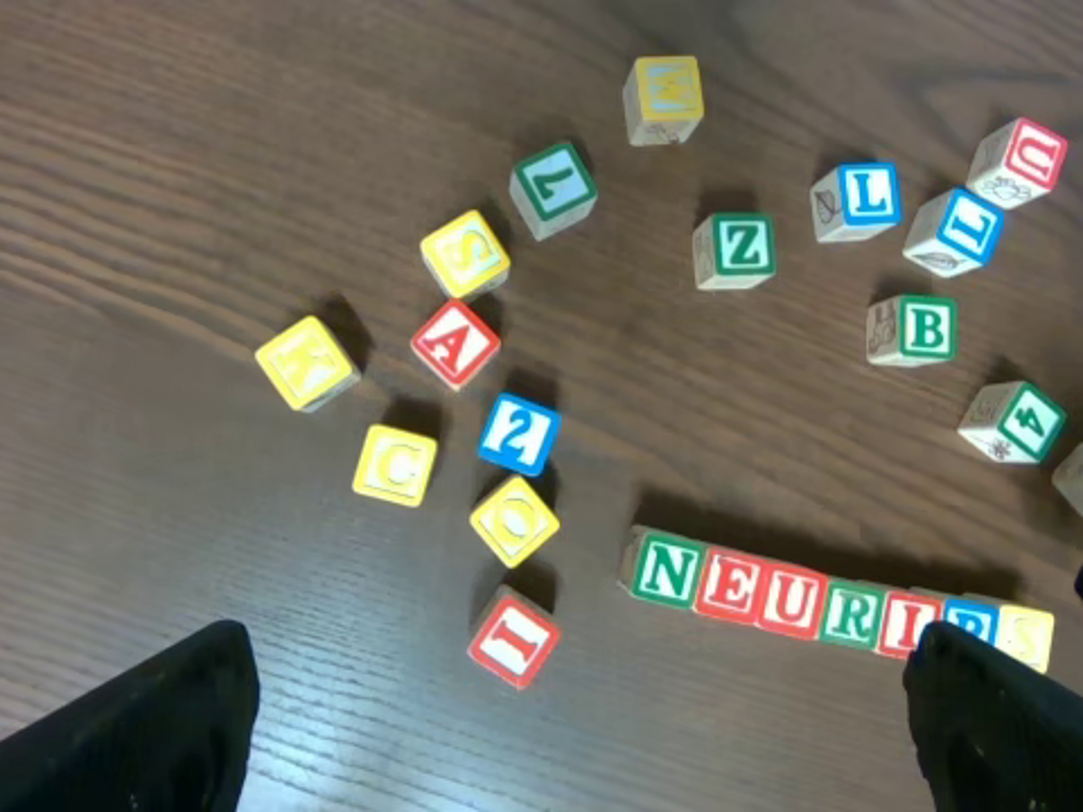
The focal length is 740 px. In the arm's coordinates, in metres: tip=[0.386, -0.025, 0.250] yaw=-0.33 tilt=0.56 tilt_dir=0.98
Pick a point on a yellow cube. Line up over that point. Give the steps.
Yellow cube: pixel (513, 519)
Where the gripper would land: (485, 527)
Gap right in the image ≈ 0.013 m
Gap up in the image ≈ 0.003 m
Image right, in the arm's axes = (cos(yaw), sin(yaw)) = (cos(-0.33), sin(-0.33)) = (0.946, -0.324)
Image up, in the arm's axes = (-sin(yaw), cos(yaw)) = (0.324, 0.946)
Move = gap right × image right + gap up × image up = 0.013 × (0.946, -0.324) + 0.003 × (0.324, 0.946) = (0.013, -0.001) m
New position = tip + move = (0.386, -0.025) + (0.013, -0.001) = (0.399, -0.026) m
Length of the move = √(0.013² + (-0.001)²) = 0.013 m
Lined up before the move (within 0.02 m)? 0.013 < 0.02, so yes
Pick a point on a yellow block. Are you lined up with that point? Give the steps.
Yellow block: pixel (398, 454)
Where the gripper would land: (485, 527)
Gap right in the image ≈ -0.038 m
Gap up in the image ≈ 0.031 m
Image right, in the arm's axes = (cos(yaw), sin(yaw)) = (cos(-0.33), sin(-0.33)) = (0.946, -0.324)
Image up, in the arm's axes = (-sin(yaw), cos(yaw)) = (0.324, 0.946)
Move = gap right × image right + gap up × image up = -0.038 × (0.946, -0.324) + 0.031 × (0.324, 0.946) = (-0.026, 0.042) m
New position = tip + move = (0.386, -0.025) + (-0.026, 0.042) = (0.360, 0.017) m
Length of the move = √((-0.026)² + 0.042²) = 0.049 m
Lined up (within 0.02 m)? 0.049 ≥ 0.02, so no
